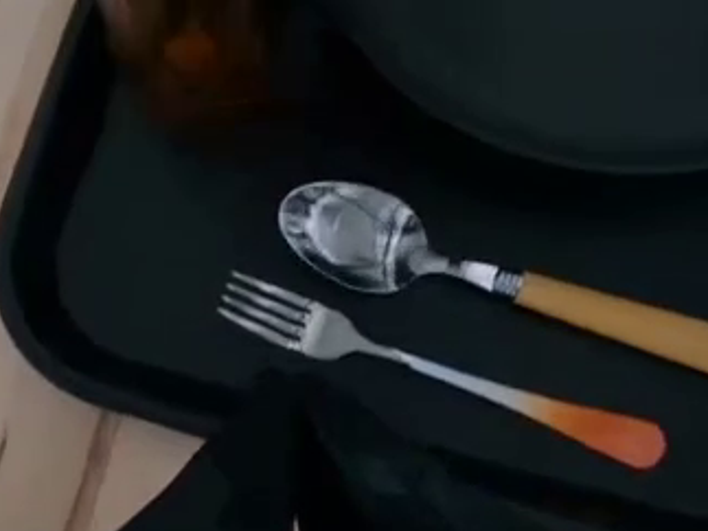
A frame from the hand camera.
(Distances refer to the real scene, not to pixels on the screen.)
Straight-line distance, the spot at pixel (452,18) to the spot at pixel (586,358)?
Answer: Approximately 15.3 cm.
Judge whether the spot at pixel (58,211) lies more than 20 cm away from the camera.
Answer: Yes.
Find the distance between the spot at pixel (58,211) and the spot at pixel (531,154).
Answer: Approximately 19.3 cm.
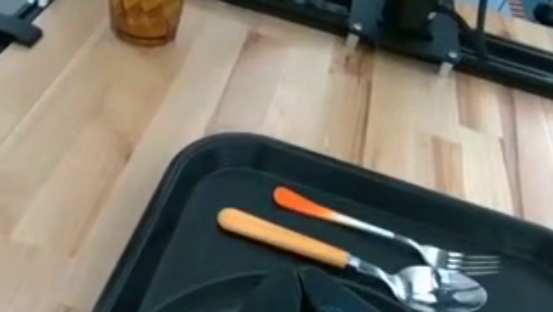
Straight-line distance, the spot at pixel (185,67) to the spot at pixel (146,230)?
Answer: Approximately 22.0 cm.
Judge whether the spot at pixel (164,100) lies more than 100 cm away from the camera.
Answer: No.
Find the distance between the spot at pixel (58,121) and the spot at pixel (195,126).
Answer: Approximately 11.4 cm.
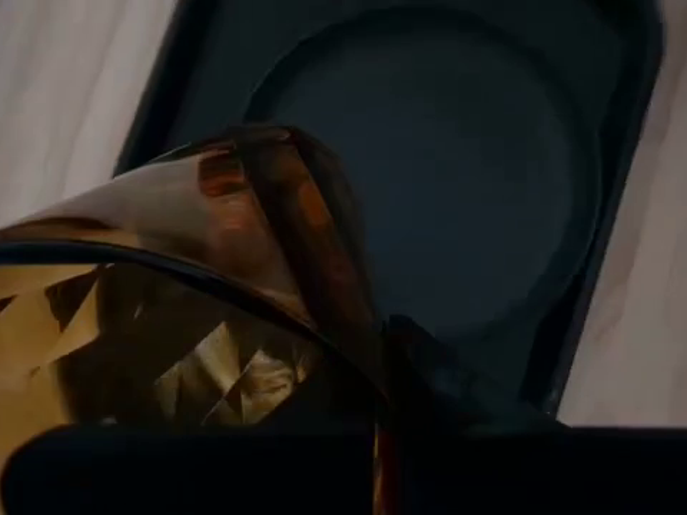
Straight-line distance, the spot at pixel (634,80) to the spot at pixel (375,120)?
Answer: Approximately 18.4 cm.
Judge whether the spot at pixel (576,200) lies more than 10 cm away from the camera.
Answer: Yes.
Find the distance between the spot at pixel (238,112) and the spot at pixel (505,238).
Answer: Approximately 22.2 cm.
